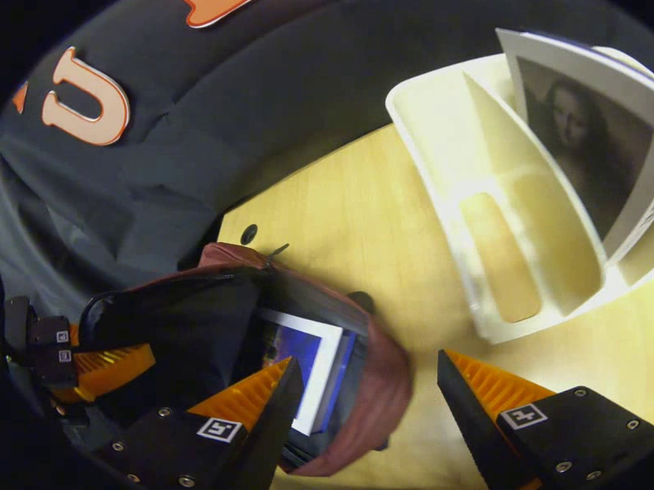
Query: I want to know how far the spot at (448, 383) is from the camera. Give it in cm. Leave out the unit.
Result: 11.0
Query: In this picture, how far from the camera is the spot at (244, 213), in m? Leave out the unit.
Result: 0.634
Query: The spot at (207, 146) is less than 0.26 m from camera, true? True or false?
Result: false
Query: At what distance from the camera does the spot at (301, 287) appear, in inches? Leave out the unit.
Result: 13.2
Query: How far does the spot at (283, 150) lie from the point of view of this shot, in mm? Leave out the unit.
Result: 482
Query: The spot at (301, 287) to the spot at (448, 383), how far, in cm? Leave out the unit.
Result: 24.5
